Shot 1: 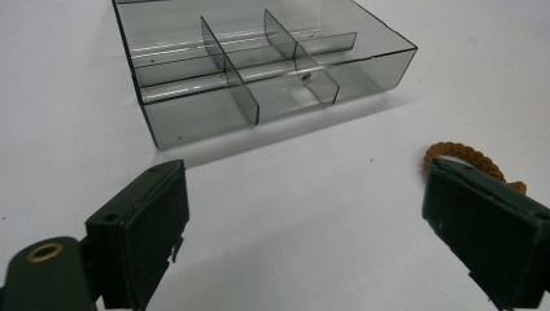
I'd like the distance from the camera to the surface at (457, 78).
26.0 centimetres

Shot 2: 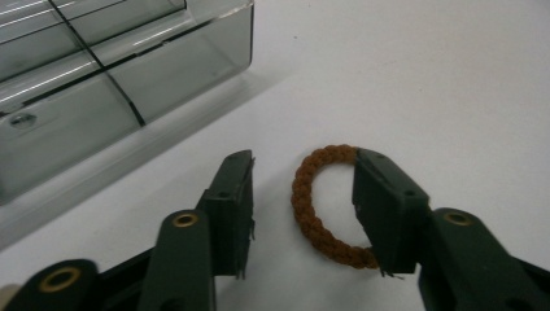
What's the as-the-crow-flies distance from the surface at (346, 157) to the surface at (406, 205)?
6.6 centimetres

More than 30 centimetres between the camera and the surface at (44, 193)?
no

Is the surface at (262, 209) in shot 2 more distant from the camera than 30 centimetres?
no

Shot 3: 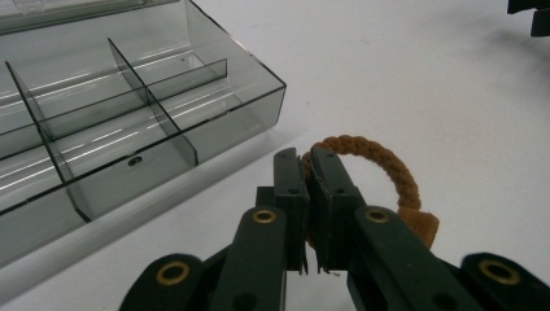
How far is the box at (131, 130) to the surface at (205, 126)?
7.2 centimetres

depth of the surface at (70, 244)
13.9 centimetres

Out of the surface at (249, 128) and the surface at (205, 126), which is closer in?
the surface at (205, 126)

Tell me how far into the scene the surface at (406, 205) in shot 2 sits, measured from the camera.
6.7 centimetres

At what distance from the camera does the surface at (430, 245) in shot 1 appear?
15.0 centimetres

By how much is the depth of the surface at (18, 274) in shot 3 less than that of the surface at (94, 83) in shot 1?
7.5 centimetres

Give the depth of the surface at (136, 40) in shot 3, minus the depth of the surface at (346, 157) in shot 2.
8.0 centimetres

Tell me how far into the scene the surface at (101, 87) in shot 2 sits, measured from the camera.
9.4 centimetres

